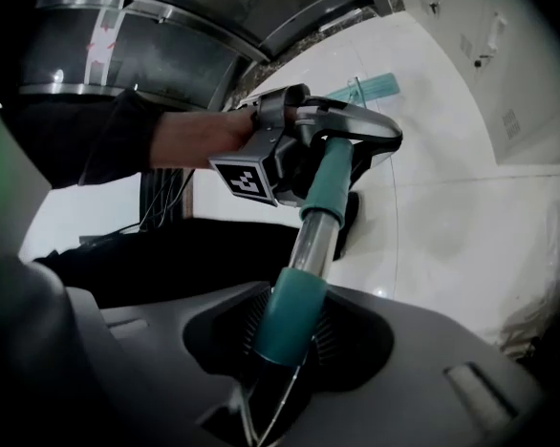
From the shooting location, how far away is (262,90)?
72.4cm

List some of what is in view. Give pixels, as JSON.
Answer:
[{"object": "teal grip", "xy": [293, 306]}]

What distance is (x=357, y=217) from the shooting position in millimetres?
489

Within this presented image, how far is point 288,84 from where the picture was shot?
58.4 centimetres

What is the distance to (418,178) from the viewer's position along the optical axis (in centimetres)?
32.7

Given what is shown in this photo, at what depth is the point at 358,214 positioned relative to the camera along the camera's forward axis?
0.485 meters
